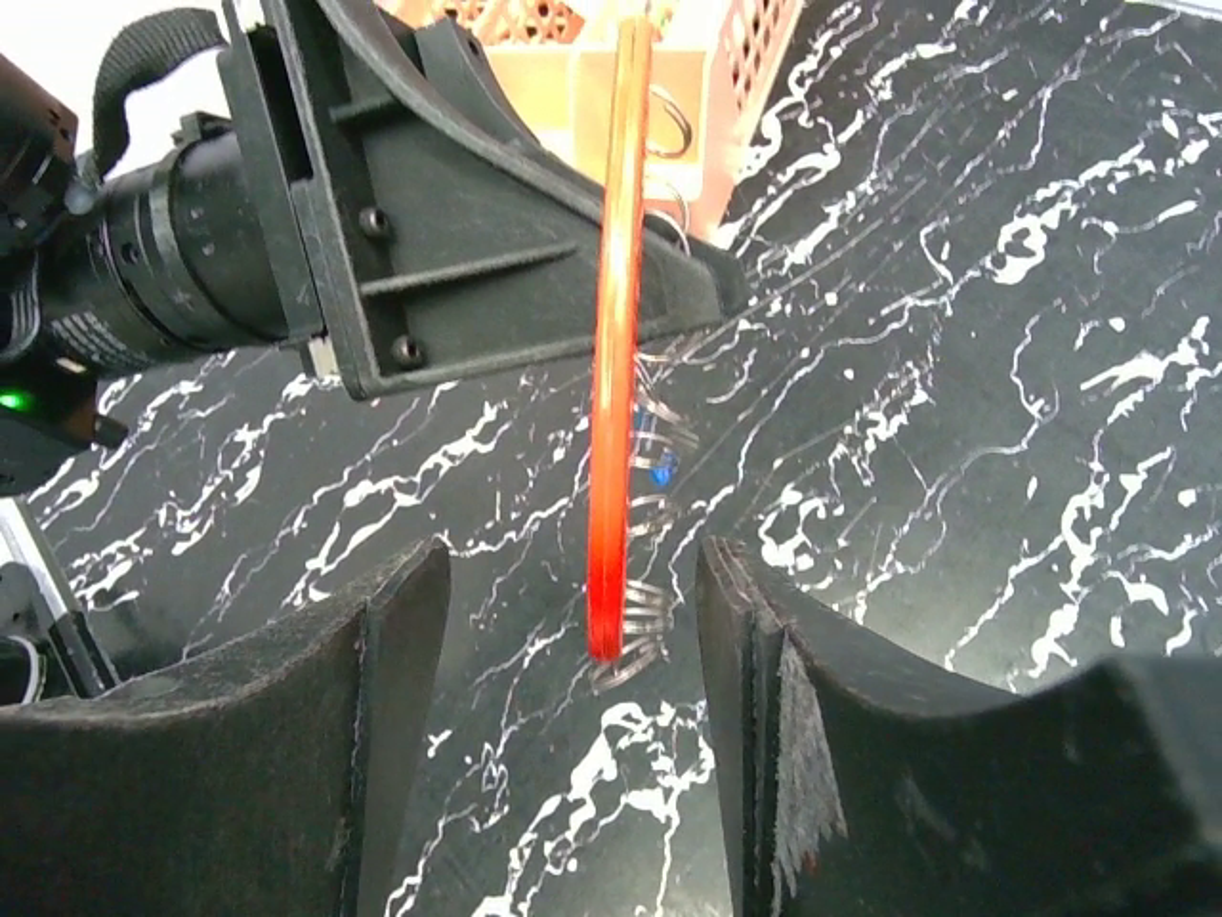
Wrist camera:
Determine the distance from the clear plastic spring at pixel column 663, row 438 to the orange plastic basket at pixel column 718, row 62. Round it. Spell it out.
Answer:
twenty-one centimetres
